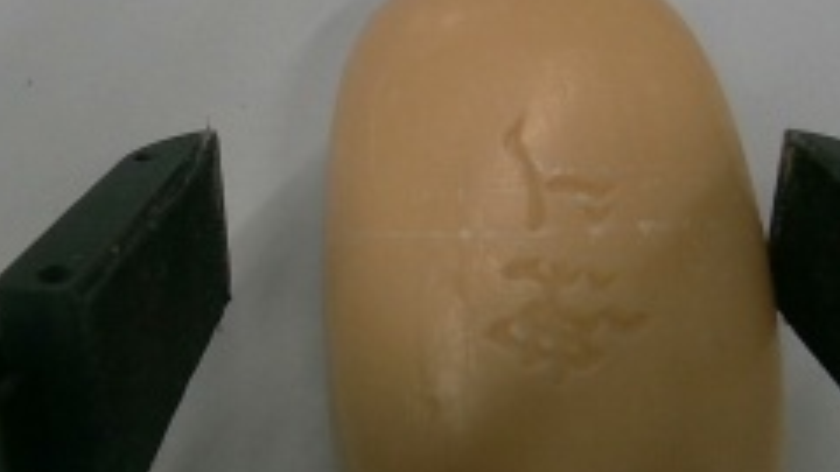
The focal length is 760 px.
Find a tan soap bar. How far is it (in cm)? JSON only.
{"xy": [558, 379], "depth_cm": 8.5}
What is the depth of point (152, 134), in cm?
12.2
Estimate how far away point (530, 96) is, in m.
0.097
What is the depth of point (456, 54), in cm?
10.0
